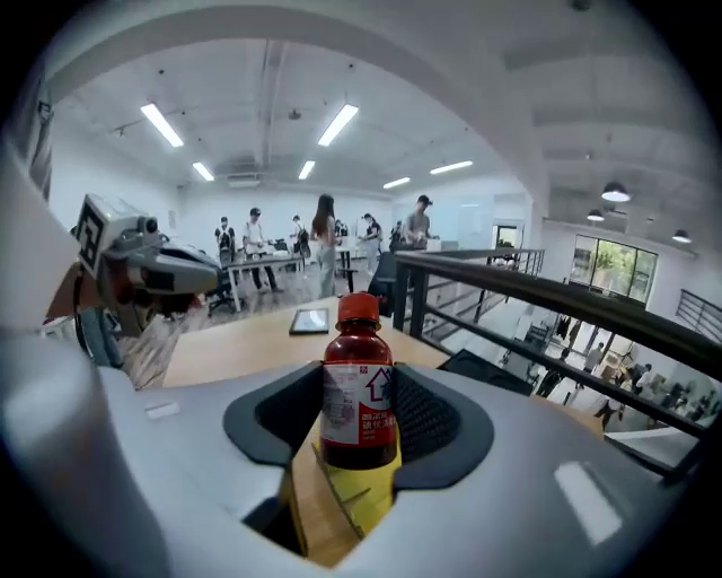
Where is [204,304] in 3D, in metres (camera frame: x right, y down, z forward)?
(-3.109, 0.412, 2.763)

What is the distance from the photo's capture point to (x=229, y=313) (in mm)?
2520

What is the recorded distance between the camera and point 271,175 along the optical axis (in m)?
4.889

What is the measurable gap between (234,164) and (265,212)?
1.960 meters

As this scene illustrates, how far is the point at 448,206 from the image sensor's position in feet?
15.732

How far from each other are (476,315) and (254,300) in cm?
369.7

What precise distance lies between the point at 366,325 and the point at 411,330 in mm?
874

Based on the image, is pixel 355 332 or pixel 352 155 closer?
pixel 355 332

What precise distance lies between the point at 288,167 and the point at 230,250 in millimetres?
3600

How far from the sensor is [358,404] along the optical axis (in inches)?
3.29

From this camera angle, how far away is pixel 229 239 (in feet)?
11.688

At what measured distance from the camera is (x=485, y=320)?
6.226ft

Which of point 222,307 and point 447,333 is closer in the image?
point 447,333

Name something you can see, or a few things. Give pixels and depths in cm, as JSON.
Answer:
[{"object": "bottle", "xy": [359, 391], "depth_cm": 8.6}]

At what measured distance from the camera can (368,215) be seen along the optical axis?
4.358 m

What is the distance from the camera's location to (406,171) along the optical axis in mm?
5441

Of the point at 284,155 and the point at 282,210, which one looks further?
the point at 282,210

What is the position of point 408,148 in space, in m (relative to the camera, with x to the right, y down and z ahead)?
(1.413, -3.766, 3.903)
